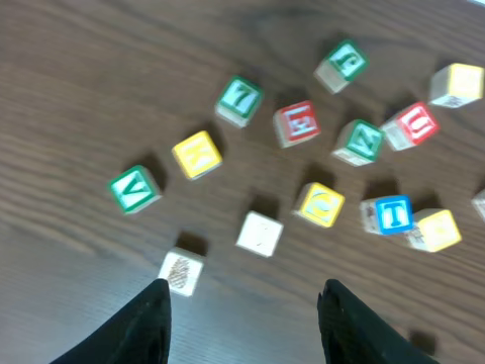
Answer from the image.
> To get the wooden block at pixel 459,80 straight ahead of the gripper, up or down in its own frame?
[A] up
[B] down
A
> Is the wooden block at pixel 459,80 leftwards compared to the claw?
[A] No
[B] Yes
A
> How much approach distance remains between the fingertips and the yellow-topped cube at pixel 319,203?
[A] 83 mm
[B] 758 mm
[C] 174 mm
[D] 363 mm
C
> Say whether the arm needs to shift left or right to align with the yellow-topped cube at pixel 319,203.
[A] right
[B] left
A
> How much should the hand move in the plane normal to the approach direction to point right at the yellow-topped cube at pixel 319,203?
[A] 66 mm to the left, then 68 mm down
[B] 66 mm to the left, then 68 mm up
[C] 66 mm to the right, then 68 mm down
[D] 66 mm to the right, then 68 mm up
C
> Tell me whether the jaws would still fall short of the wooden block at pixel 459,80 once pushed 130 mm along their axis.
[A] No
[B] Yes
B
